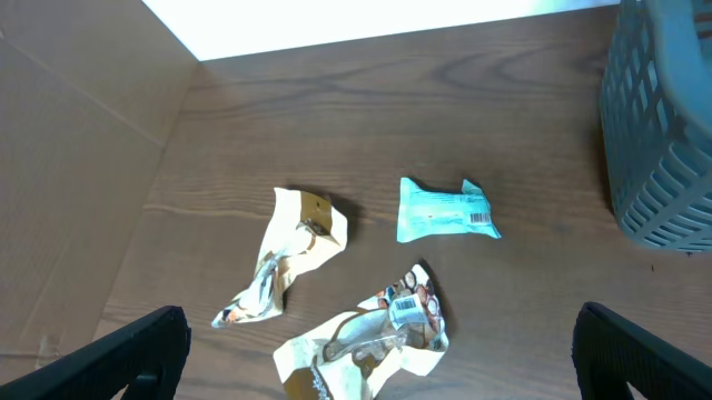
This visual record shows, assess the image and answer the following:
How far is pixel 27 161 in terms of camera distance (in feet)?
1.645

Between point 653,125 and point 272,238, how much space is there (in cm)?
44.6

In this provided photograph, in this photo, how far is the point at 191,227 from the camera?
0.610 metres

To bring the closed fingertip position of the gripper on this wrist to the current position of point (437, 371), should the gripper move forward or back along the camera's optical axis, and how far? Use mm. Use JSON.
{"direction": "back", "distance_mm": 36}

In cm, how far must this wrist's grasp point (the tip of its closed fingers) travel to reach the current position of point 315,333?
40.6

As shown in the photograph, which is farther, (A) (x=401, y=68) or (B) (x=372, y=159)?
(A) (x=401, y=68)

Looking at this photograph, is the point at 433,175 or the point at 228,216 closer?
the point at 433,175

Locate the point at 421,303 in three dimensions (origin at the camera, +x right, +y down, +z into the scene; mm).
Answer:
(74, 124, 431)

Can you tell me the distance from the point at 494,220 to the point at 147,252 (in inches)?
22.27

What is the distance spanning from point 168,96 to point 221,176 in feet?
0.759

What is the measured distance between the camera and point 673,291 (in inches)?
14.58

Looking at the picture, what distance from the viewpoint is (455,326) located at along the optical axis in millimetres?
423

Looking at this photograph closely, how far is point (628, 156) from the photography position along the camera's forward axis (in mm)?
339

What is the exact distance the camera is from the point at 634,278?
1.262 ft

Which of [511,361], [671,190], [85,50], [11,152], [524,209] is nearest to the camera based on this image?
[671,190]

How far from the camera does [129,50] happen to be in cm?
63.7

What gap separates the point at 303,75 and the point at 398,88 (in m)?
0.193

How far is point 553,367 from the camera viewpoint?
37.7 centimetres

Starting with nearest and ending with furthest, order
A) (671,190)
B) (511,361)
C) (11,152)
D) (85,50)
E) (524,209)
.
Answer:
(671,190)
(511,361)
(524,209)
(11,152)
(85,50)

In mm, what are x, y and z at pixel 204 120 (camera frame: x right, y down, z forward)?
(-303, -157, 706)

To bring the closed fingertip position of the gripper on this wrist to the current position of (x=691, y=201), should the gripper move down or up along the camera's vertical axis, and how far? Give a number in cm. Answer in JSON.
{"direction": "up", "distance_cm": 3.3}

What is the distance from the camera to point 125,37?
62.7 centimetres

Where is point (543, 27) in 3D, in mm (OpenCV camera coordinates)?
(280, -263, 543)

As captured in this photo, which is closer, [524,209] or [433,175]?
[524,209]

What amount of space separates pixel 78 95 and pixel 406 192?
1.749 feet

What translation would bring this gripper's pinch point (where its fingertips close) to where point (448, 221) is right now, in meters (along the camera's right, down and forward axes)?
(0.111, -0.008, 0.345)

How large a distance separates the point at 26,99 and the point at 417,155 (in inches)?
21.85
